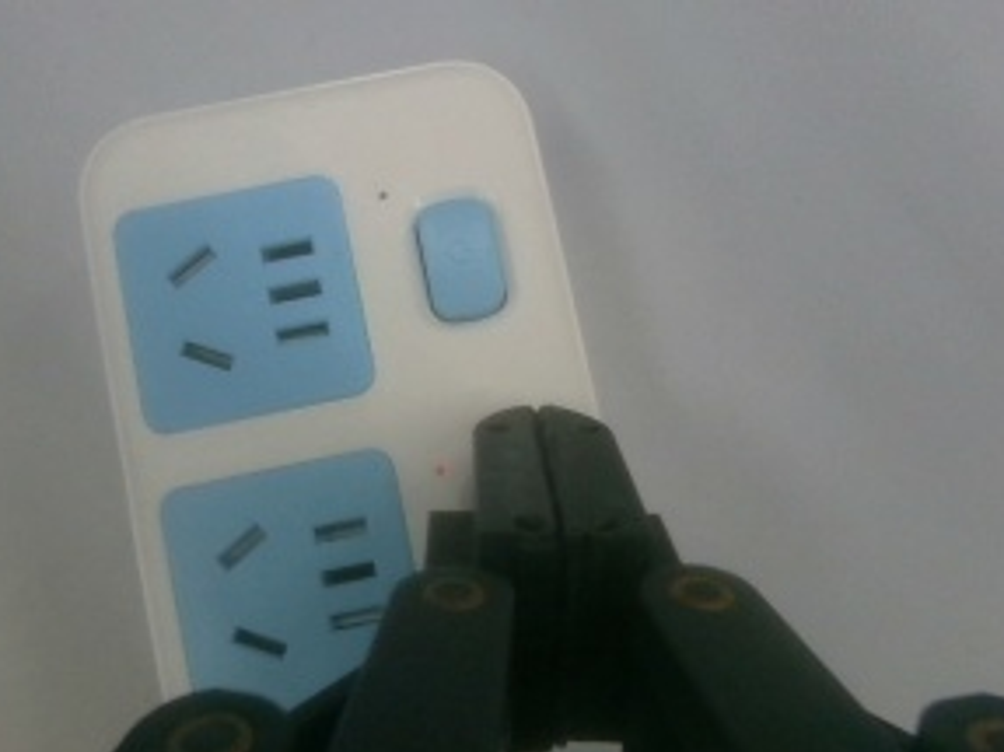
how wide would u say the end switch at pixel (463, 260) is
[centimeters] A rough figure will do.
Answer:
~1 centimeter
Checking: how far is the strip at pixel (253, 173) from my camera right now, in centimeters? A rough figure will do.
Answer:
~11 centimeters
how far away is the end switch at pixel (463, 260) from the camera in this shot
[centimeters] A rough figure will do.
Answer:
~11 centimeters
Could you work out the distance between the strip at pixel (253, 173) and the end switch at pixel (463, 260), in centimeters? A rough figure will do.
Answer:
~3 centimeters
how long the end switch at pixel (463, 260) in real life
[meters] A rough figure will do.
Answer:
~0.02 meters
